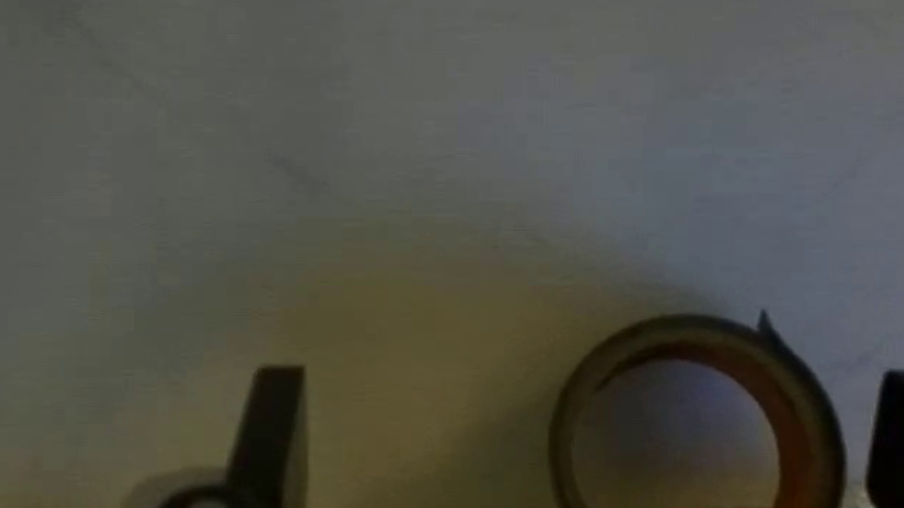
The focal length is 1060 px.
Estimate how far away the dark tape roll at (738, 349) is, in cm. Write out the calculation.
Physical size ~ 5.3 cm
Edge pixels: (550, 458), (845, 458)
Size in the image = 845 - 550 = 295 px
Distance from the camera = focal length * physical size / size in the image = 1060 * 5.3 / 295 = 19.0 cm
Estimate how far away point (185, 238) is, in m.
0.202
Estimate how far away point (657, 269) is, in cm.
20.3
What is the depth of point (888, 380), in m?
0.157
